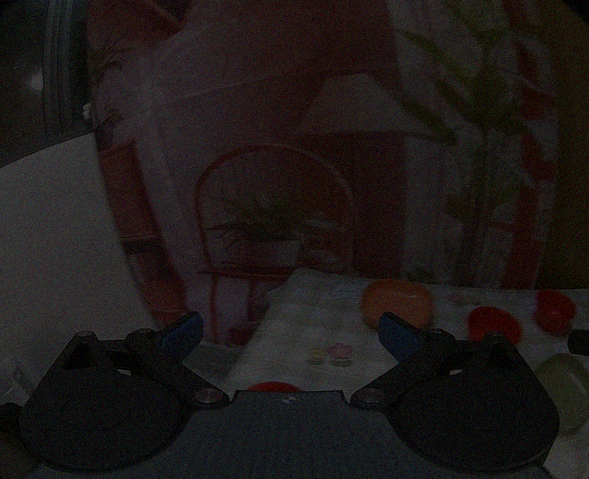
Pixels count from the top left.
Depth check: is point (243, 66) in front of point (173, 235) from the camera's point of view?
Yep.
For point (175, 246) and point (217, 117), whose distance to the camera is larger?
Point (175, 246).
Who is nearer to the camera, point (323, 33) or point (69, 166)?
Point (323, 33).
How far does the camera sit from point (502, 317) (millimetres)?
364 mm.
